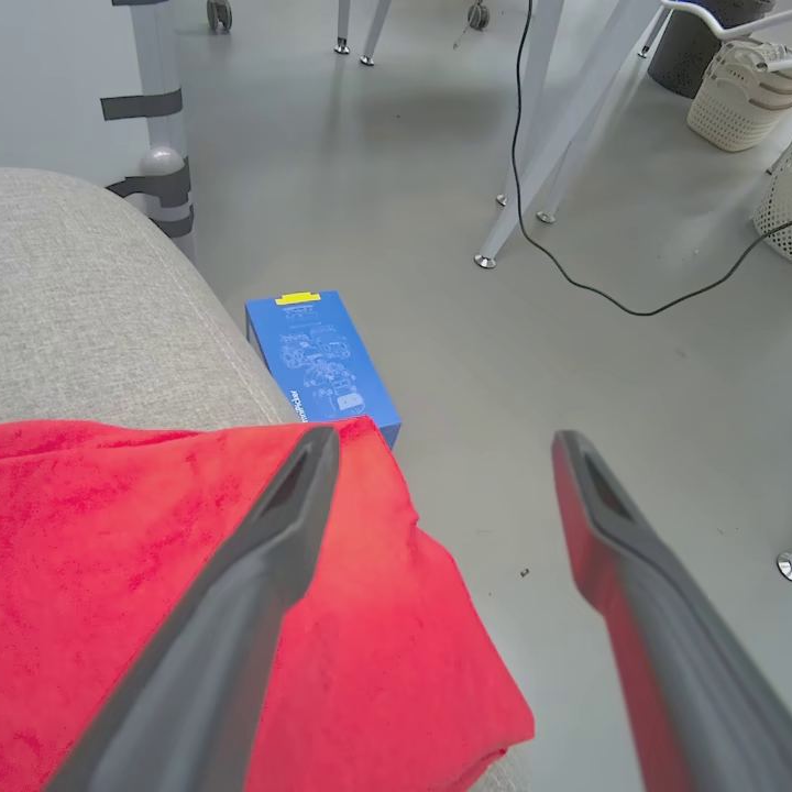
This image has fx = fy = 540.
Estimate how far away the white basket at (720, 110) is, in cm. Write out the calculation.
Real span ≈ 34.1 cm
Opposite edges: (693, 101), (771, 129)
Span in the image = √((771 − 693)² + (129 − 101)²) = 83 px
Distance from the camera = focal length × real span / span in the image = 540 × 34.1 / 83 = 221.9 cm
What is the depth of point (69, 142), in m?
0.492
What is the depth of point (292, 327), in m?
0.822
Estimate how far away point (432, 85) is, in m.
1.953
